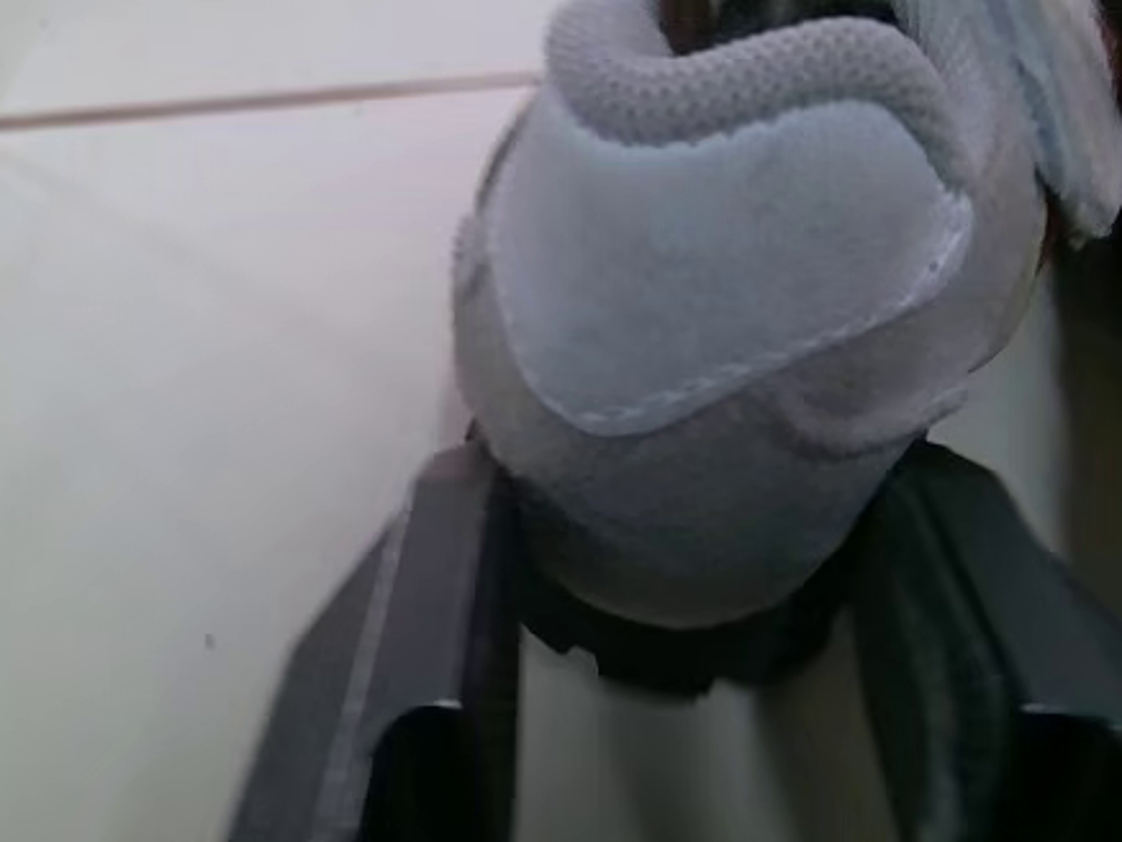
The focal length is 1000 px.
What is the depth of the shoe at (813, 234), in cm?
7.2
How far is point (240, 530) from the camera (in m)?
0.117
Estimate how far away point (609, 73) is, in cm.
6.7
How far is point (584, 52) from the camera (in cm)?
6.9
